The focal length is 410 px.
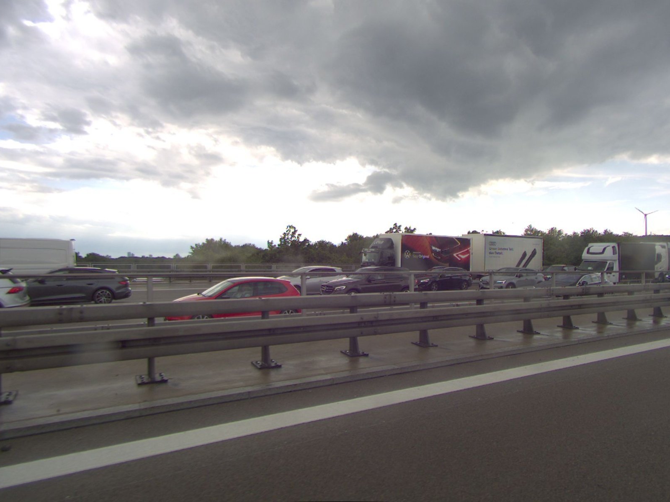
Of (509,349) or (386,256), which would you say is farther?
(386,256)

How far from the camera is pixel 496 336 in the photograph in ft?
23.0

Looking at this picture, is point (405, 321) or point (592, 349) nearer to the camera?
point (405, 321)

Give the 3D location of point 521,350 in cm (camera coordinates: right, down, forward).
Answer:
(290, 149, 636)

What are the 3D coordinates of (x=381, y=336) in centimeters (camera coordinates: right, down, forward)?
(75, 132, 659)

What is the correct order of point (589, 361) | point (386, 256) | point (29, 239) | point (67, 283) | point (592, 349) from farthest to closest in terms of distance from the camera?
point (386, 256), point (29, 239), point (67, 283), point (592, 349), point (589, 361)

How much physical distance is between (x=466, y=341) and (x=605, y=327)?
3.57 metres

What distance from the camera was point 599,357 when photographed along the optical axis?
6118 mm

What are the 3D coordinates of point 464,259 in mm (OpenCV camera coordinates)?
(10282, 652, 32374)

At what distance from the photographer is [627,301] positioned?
9269 mm

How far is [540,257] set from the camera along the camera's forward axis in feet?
122

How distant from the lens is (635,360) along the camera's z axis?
5849 millimetres

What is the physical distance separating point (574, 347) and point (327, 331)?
13.5 ft

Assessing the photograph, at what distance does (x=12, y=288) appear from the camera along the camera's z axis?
11.8 metres

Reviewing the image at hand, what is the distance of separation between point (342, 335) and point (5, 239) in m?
18.7

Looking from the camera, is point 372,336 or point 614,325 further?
point 614,325

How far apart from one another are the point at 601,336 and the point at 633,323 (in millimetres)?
1635

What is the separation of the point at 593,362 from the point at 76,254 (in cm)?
2062

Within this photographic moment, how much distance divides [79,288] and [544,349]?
16.2 m

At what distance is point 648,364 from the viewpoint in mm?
5651

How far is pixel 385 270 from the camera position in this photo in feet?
26.3

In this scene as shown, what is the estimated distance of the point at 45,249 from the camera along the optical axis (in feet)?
61.1

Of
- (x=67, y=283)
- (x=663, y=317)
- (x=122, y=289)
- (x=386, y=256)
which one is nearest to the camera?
(x=663, y=317)
